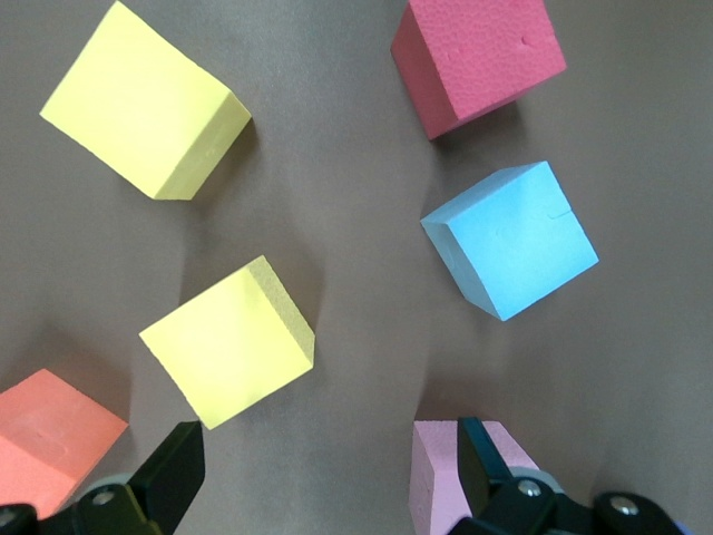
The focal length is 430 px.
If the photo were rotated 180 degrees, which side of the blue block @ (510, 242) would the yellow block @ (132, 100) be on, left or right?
right
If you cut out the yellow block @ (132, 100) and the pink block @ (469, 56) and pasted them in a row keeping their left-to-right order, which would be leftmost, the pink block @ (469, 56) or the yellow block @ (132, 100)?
the yellow block
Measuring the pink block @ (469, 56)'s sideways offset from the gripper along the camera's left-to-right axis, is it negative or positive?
positive
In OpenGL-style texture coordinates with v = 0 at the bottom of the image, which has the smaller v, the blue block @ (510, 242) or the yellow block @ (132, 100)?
the blue block
